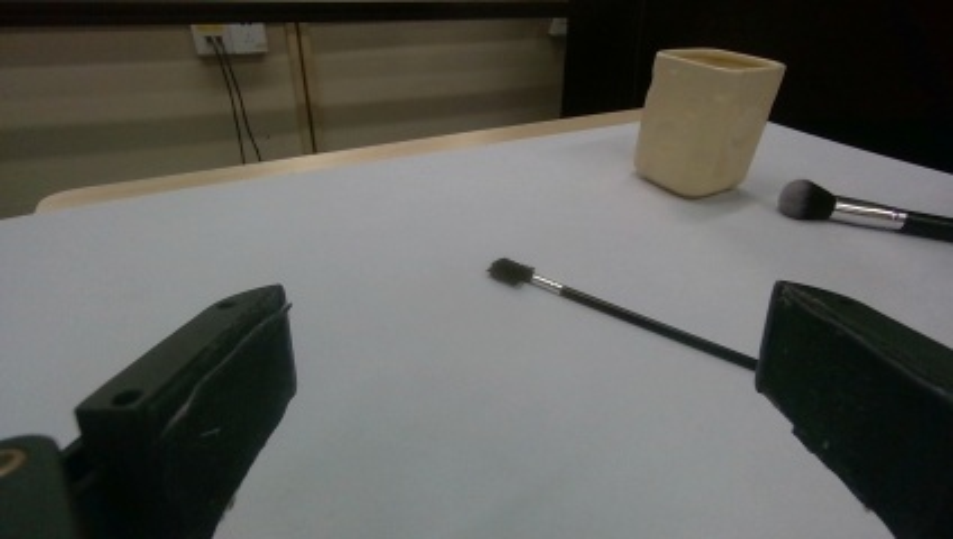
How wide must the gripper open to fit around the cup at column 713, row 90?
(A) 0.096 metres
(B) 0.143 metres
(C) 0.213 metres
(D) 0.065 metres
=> A
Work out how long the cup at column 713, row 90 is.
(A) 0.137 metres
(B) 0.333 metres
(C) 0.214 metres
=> A
